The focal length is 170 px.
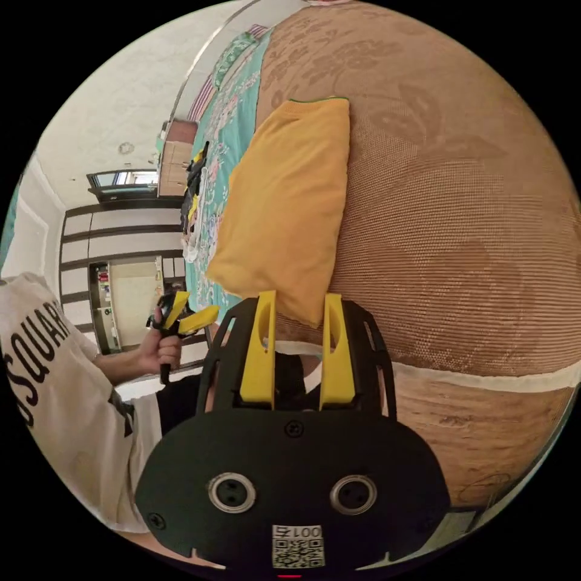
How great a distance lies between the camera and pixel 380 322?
0.123 metres

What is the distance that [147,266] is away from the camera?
2.557 metres

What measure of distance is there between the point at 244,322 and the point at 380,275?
0.351ft

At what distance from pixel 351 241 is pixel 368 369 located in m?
0.115

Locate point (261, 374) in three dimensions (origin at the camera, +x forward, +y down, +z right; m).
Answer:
(0.067, 0.033, -0.013)

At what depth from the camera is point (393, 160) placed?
0.351 ft

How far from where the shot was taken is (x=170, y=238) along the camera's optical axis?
2.552m

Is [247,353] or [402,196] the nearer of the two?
[247,353]

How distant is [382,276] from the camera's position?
0.124 meters

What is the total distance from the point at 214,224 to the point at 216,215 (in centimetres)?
3.1

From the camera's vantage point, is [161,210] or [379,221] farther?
[161,210]

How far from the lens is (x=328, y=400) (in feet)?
0.193

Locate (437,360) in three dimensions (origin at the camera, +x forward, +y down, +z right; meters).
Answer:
(0.089, 0.045, 0.103)

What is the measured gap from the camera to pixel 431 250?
0.314ft

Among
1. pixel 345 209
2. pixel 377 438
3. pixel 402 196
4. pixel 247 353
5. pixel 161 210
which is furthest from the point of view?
pixel 161 210

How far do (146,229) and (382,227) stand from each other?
11.810 ft

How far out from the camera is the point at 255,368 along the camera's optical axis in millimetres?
70

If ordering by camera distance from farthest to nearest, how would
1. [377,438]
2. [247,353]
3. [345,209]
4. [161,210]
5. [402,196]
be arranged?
1. [161,210]
2. [345,209]
3. [402,196]
4. [247,353]
5. [377,438]

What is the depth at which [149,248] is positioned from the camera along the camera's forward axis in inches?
90.91

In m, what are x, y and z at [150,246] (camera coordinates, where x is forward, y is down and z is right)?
(2.325, -0.889, -2.507)

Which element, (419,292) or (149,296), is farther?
(149,296)

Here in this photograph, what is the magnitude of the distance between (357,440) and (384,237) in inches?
5.38

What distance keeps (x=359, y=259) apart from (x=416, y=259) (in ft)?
0.157
